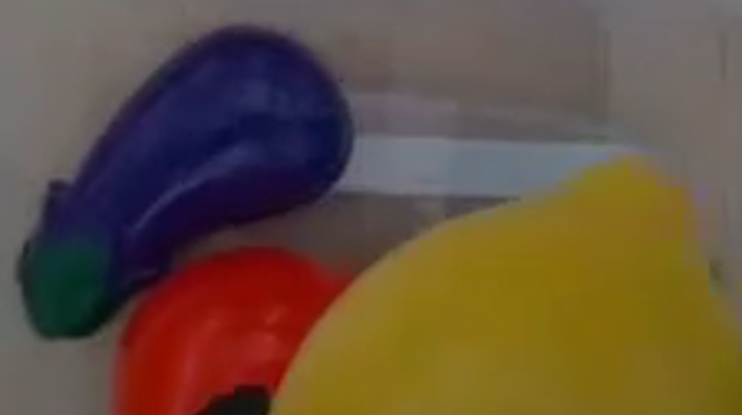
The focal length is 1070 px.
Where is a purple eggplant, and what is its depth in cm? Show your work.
Pixel: (219, 153)
Opposite edges: (20, 259), (330, 76)
Apparent size = sqrt((330 - 20)^2 + (259 - 76)^2) = 360 px
True size ≈ 6.7 cm
Depth = focal length * true size / apparent size = 1070 * 6.7 / 360 = 19.9 cm
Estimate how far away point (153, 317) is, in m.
0.193
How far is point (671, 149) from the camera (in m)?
0.235
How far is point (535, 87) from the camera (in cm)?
23.2
